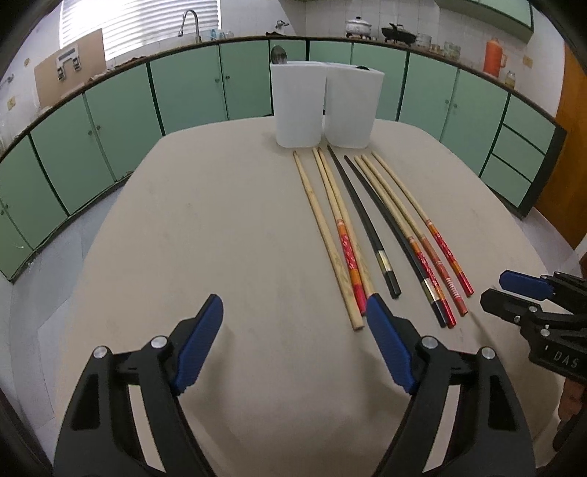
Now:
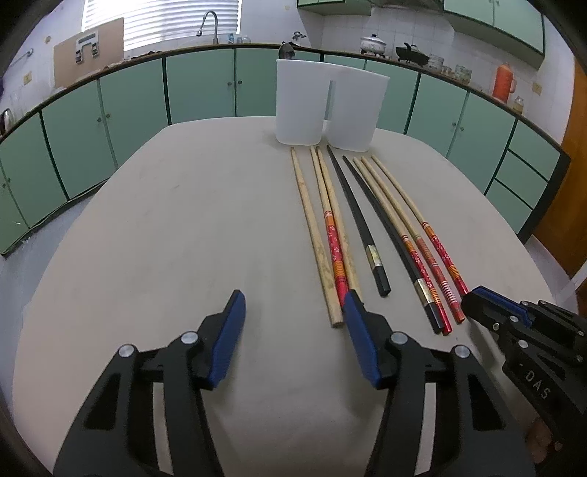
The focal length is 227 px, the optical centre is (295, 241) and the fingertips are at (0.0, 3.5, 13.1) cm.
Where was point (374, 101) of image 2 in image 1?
[370, 98]
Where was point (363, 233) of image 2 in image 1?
[372, 239]
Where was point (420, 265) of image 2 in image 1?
[426, 265]
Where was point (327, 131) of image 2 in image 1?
[326, 128]
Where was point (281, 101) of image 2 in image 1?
[279, 105]
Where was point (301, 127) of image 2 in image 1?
[301, 130]
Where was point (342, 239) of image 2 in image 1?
[354, 247]
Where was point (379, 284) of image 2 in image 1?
[390, 288]
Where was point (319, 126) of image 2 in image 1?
[319, 125]
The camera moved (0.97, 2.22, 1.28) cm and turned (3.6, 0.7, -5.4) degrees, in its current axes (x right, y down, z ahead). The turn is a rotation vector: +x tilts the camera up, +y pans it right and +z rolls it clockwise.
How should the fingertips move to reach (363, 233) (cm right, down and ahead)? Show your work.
In image 1: (372, 239)
Lens distortion: small
With the camera's turn undone = (372, 239) rotated by (-3.6, -0.7, 5.4) degrees = (368, 260)
Shift in y = 260 - 233 = 27 px
Pixels from centre = 260 - 241 = 19 px
Depth = (focal length * move down - pixels from centre * move ahead) / shift = (227 * 2.22 - 19 * 1.28) / 27 = (503.94 - 24.32) / 27 = 479.62 / 27 = 17.8 cm
Right of the camera: about 5.5 cm
Down from the camera: about -0.6 cm
From the fingertips = (right, down, depth) - fingertips = (5.5, -0.6, 17.8) - (0.0, 3.5, 13.1) = (5.5, -4.1, 4.7) cm
Between the fingers? no
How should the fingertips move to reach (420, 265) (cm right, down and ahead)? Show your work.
In image 1: (426, 265)
Lens distortion: too large to triangulate
Depth: about 14.8 cm
Right of the camera: about 9.3 cm
Down from the camera: about 1.8 cm
From the fingertips = (right, down, depth) - fingertips = (9.3, 1.8, 14.8) - (0.0, 3.5, 13.1) = (9.3, -1.7, 1.7) cm
Between the fingers? no
